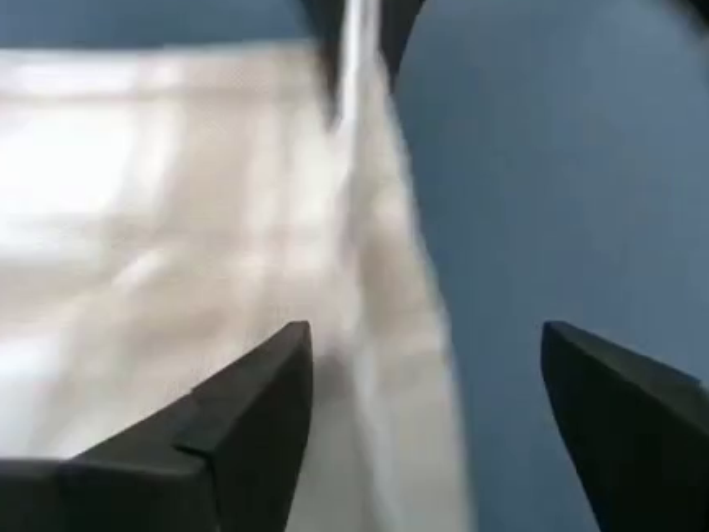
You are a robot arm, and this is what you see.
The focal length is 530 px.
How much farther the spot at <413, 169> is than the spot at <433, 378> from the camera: 37 mm.
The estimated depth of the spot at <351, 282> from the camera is 140 mm.
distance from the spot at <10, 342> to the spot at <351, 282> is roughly 80 mm
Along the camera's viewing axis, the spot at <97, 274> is 135 mm out.
